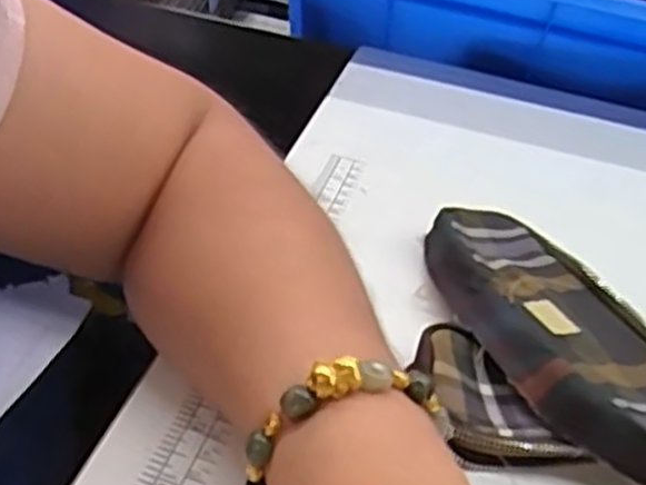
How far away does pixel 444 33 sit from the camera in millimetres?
606

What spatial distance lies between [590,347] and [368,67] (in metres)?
0.309

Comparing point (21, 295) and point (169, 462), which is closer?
point (169, 462)

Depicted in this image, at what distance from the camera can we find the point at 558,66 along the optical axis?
23.75 inches

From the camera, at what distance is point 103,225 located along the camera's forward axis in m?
0.322

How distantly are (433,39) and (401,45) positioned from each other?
2.6 centimetres

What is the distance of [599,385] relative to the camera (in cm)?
32.4

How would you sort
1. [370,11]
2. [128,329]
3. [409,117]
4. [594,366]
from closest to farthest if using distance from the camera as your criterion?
1. [594,366]
2. [409,117]
3. [370,11]
4. [128,329]

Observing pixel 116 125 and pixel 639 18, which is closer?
pixel 116 125

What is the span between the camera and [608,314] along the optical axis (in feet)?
1.244

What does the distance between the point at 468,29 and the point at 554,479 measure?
14.80 inches

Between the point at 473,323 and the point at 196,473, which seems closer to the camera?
the point at 196,473

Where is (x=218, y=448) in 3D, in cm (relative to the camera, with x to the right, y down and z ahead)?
(-4.0, 7.8, 30.8)

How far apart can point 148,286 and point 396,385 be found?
0.373 feet

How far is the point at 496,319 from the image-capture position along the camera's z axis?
358mm

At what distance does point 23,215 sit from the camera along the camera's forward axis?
0.313 metres

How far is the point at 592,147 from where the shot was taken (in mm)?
539

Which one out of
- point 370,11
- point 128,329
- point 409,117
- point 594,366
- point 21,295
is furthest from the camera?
point 128,329

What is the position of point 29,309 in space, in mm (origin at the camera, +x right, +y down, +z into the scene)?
(-307, 70, 848)

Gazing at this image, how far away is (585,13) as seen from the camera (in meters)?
0.559

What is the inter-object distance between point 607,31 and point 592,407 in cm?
34.2

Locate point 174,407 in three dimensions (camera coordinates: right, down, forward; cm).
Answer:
(-5.9, 6.5, 32.0)

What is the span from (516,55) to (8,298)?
570mm
